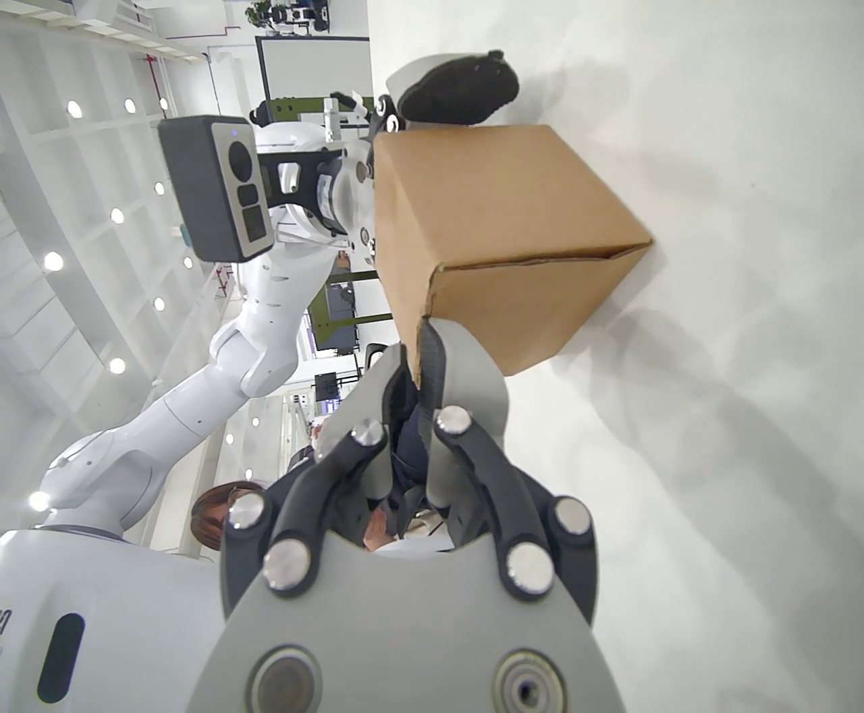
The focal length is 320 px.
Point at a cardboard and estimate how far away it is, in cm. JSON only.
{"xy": [499, 233], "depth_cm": 10.1}
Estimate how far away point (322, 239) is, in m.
0.29
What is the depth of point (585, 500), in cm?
16.6
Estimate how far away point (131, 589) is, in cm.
29.5
